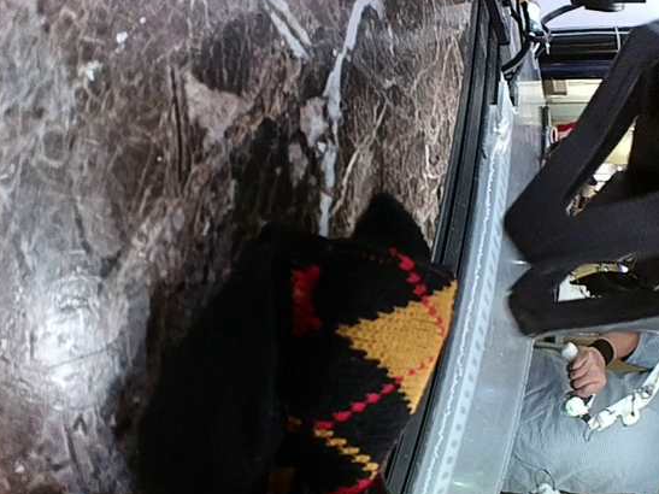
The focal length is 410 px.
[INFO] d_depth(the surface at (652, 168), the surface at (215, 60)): 0.026 metres
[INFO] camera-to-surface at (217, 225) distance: 0.082 metres
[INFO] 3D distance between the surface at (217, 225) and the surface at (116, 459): 0.050 metres
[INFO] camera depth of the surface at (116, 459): 0.061 metres
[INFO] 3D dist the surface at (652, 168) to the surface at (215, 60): 0.131 metres
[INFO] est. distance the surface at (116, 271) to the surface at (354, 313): 0.042 metres
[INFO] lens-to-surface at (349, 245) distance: 0.077 metres
